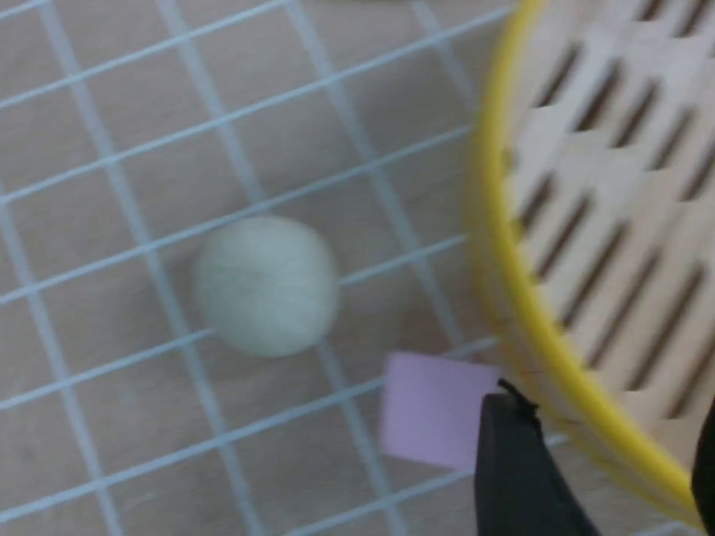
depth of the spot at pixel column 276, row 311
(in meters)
0.220 metres
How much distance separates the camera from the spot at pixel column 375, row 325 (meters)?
0.243 metres
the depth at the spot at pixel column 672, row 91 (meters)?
0.226 metres
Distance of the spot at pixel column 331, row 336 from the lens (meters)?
0.242 metres
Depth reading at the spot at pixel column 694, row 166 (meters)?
0.222 metres
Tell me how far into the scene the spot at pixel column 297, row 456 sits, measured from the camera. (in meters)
0.235 metres
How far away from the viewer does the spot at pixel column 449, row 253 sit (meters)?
0.247 metres
